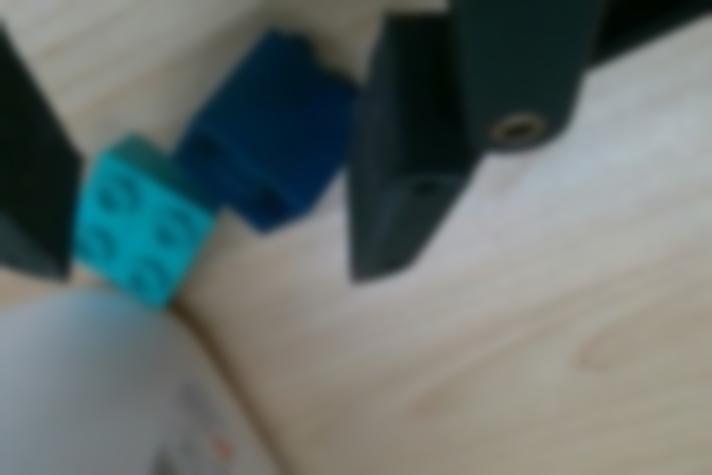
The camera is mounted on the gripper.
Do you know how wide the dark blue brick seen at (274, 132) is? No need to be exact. Around 3 cm, I'd say.
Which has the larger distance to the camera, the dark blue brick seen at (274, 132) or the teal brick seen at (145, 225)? That would be the teal brick.
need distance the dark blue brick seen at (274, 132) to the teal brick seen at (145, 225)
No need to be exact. Best guess: 4 cm.
